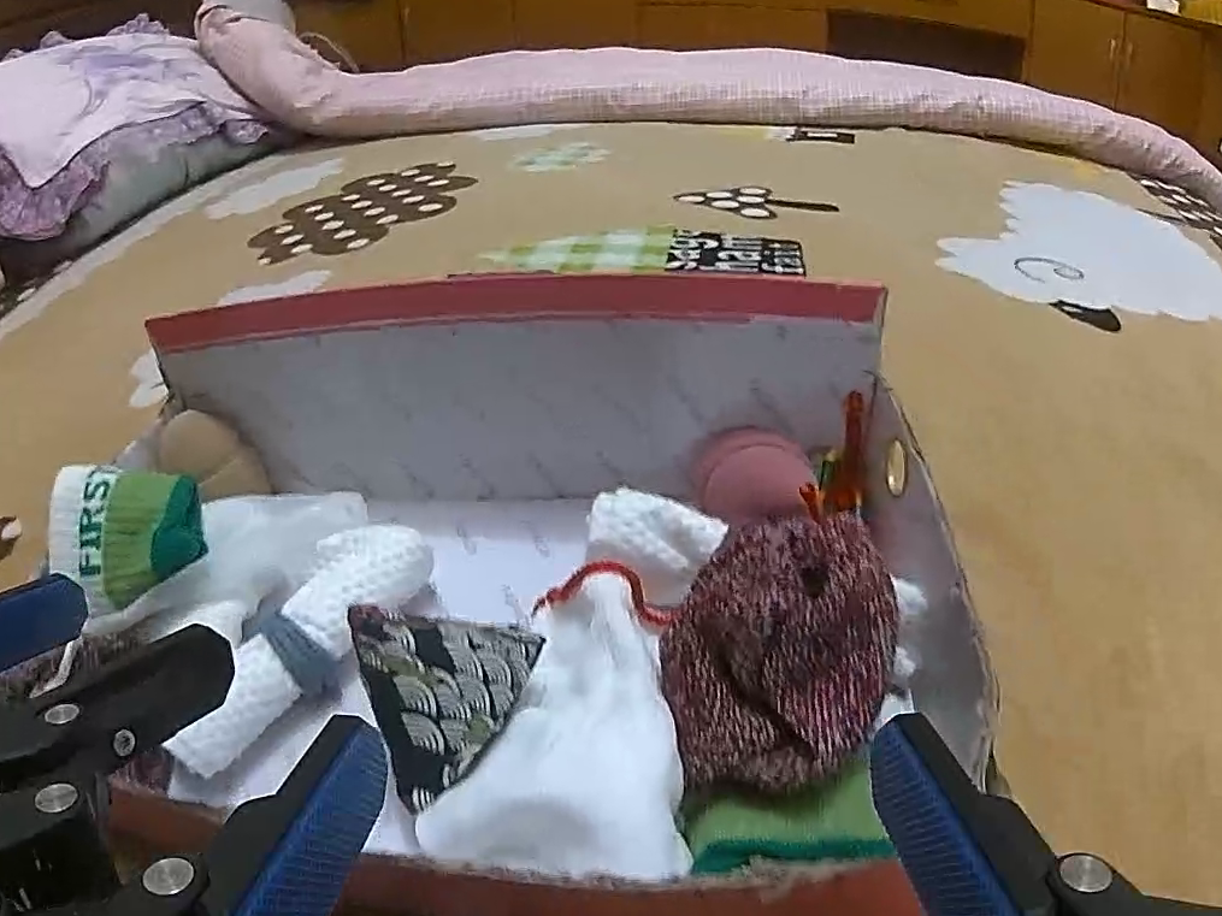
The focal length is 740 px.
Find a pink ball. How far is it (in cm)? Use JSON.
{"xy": [748, 473], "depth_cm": 22.0}
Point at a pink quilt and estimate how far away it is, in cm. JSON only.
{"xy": [601, 82], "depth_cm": 86.5}
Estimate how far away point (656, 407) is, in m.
0.24
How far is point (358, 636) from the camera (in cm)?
16.2
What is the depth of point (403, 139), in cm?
87.9
